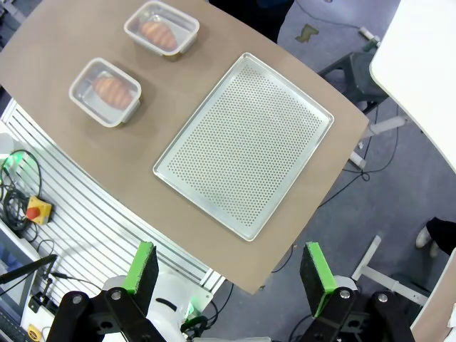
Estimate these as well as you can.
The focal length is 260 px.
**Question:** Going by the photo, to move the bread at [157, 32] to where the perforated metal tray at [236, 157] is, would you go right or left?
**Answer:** right

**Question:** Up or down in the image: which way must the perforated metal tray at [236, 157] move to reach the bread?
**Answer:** up

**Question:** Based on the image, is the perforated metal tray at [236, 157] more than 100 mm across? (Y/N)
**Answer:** Y

